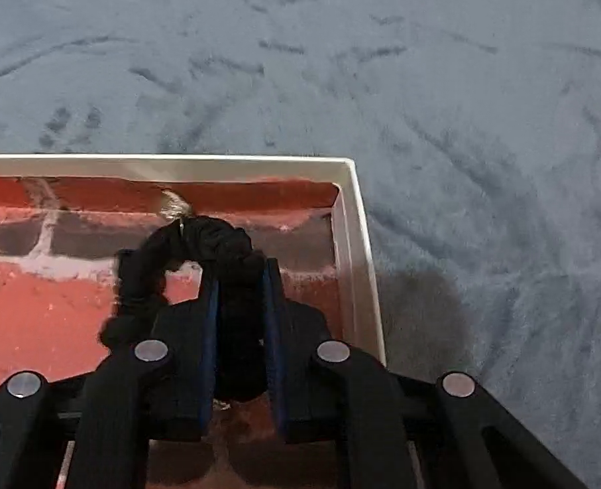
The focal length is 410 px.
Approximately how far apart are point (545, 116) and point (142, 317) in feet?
0.766

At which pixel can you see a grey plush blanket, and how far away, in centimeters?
(368,14), 23.1 centimeters

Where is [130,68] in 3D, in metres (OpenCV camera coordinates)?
(-0.087, -0.090, 0.185)

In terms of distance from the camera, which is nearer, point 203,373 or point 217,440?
point 203,373

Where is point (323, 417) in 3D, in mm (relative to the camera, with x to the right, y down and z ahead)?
(5, 31, 69)

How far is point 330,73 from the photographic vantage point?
0.204 meters

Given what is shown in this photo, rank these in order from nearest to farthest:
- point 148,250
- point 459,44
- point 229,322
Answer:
1. point 229,322
2. point 148,250
3. point 459,44

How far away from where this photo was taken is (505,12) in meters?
0.250

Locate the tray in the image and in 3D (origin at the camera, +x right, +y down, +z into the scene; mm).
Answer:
(358, 255), at (19, 4, 132)

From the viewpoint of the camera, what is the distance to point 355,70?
0.679ft

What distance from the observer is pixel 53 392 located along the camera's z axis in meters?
0.064

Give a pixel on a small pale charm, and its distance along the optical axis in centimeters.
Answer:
(175, 207), 15.0 centimeters

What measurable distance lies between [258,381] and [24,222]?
0.117 m

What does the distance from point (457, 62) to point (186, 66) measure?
16.0 centimetres

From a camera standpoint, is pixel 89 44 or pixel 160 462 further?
pixel 89 44

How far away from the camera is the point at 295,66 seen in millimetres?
203

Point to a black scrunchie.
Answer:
(195, 267)

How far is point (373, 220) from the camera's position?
171 mm

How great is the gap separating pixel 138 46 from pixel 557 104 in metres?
0.255

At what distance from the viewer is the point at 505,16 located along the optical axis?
9.72 inches

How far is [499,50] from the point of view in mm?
228
